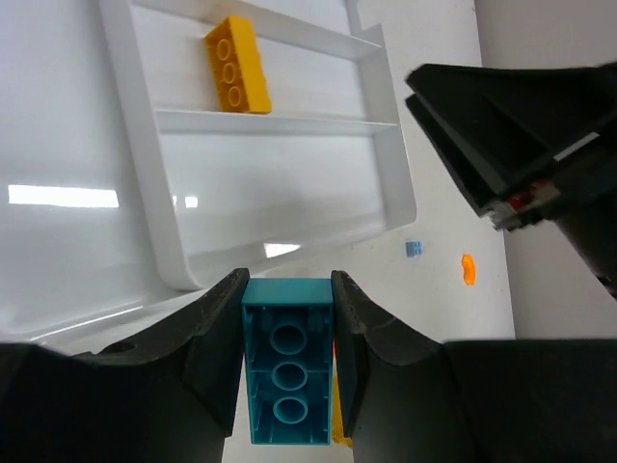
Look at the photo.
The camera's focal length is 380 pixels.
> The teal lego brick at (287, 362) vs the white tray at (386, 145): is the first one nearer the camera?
yes
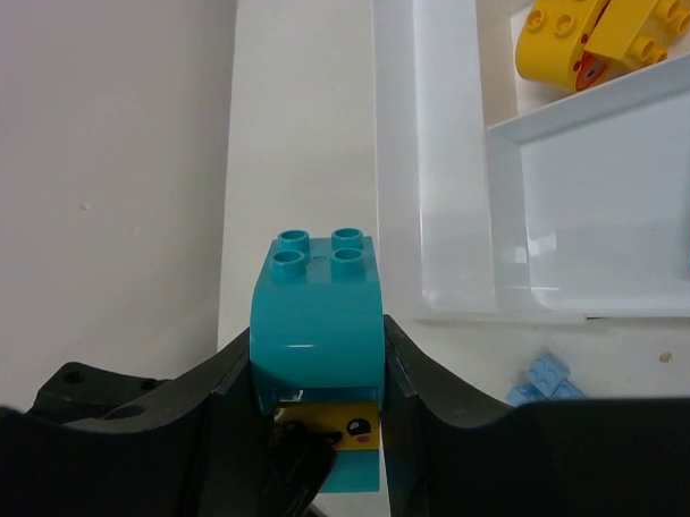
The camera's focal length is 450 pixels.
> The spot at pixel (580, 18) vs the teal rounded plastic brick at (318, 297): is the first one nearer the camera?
no
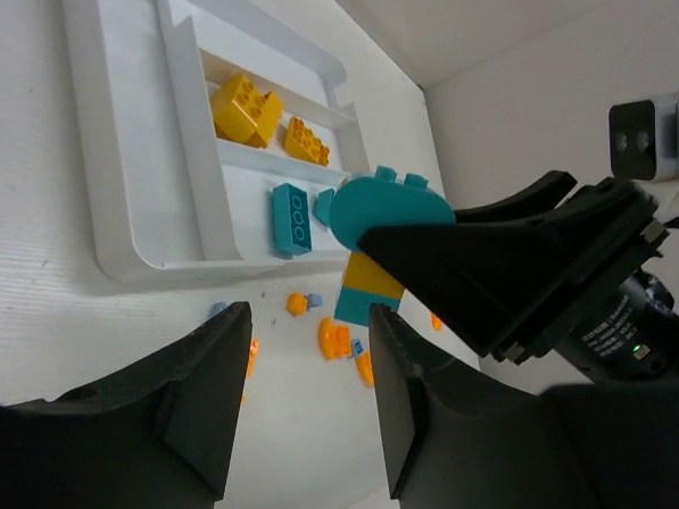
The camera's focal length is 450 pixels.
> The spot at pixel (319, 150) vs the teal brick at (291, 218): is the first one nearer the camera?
no
